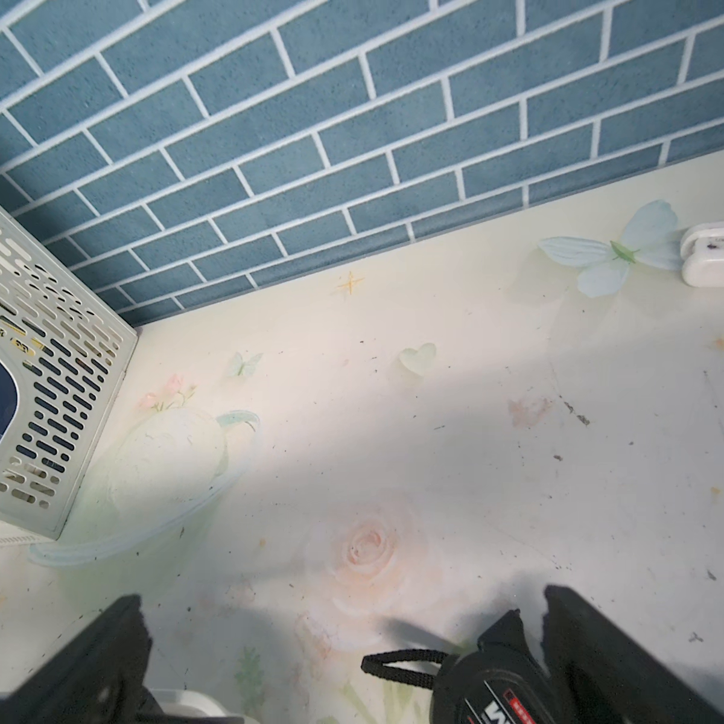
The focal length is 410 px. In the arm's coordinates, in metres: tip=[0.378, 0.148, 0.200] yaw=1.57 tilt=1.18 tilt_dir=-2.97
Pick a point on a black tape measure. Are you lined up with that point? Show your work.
Black tape measure: pixel (494, 689)
Spot straight below the gripper: (449, 673)
Error right in the picture ~ 0.020 m
Error up in the picture ~ -0.007 m
Picture right, in the arm's axes = (cos(yaw), sin(yaw)) = (cos(1.57), sin(1.57)) = (0.001, 1.000)
Picture up, in the arm's axes = (-sin(yaw), cos(yaw)) = (-1.000, 0.001)
Move = error right * picture right + error up * picture up = 0.020 * (0.001, 1.000) + (-0.007) * (-1.000, 0.001) = (0.007, 0.020) m
New position = tip + move = (0.378, 0.148) + (0.007, 0.020) = (0.385, 0.168) m
Distance to move = sqrt(0.007**2 + 0.020**2) = 0.021 m
Lined up (within 0.02 m)? 0.021 >= 0.02, so no
